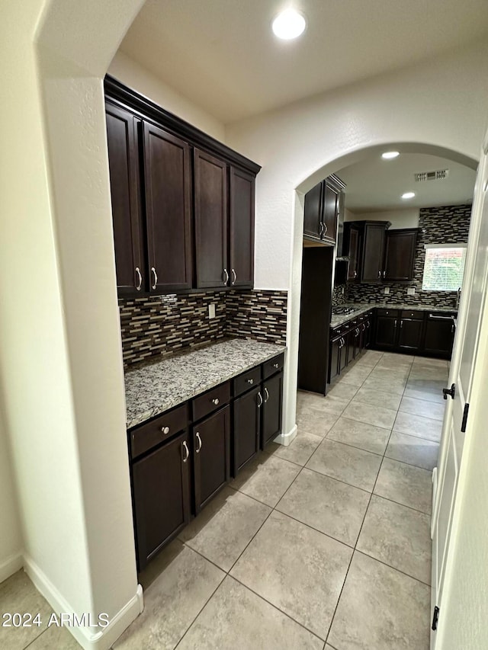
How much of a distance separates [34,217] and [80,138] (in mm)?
298

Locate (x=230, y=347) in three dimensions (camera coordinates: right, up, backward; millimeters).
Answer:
(-114, -189, -2504)

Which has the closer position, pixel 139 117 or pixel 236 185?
pixel 139 117

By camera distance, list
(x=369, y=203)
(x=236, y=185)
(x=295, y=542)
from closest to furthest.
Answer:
(x=295, y=542)
(x=236, y=185)
(x=369, y=203)

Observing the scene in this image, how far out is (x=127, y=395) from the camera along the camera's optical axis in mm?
1528

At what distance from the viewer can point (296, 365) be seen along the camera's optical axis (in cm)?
271

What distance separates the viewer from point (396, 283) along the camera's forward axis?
5910mm

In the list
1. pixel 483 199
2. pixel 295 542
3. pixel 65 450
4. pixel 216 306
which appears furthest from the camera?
pixel 216 306

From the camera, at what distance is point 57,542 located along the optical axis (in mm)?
1300

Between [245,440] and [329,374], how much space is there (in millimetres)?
1976

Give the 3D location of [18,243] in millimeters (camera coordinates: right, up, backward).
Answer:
(-817, 296, -1062)

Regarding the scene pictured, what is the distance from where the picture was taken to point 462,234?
209 inches

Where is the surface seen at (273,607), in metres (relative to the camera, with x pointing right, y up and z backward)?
(0.14, -1.37, -1.41)

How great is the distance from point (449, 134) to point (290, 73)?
1.06m

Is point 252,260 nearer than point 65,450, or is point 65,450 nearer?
point 65,450

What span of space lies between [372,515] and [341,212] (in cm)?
372

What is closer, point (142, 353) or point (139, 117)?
point (139, 117)

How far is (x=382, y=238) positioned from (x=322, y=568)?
5556 mm

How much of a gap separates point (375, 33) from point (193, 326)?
2.15 metres

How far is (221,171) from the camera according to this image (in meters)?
2.13

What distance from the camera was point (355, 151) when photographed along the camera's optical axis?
6.66ft

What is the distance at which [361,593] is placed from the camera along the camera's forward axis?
1.48m

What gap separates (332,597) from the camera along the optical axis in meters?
1.46
